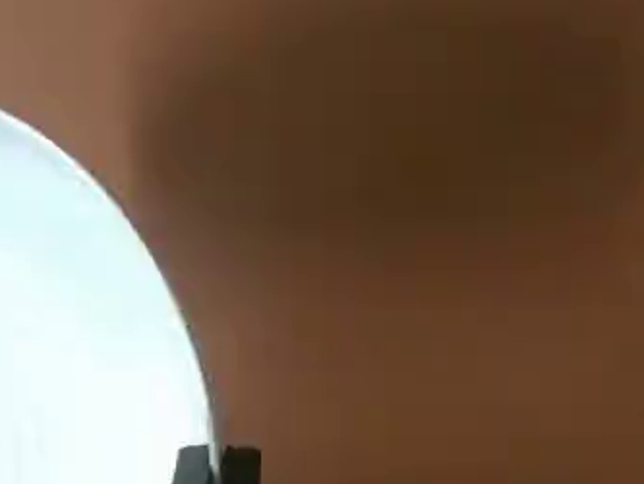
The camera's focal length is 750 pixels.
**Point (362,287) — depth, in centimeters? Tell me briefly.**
Relative to the camera, point (362,287) sits at a depth of 36.4 cm.

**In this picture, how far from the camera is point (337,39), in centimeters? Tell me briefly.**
Looking through the camera, point (337,39) is about 34.3 cm away.

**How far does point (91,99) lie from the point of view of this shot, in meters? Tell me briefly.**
In camera coordinates, point (91,99) has a depth of 0.332 m.

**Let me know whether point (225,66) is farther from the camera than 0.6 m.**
no

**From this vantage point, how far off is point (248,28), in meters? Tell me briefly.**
Measured from the camera, point (248,28) is 0.336 m away.

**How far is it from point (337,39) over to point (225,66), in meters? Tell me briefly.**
A string stretched from point (337,39) to point (225,66) would measure 0.053 m.

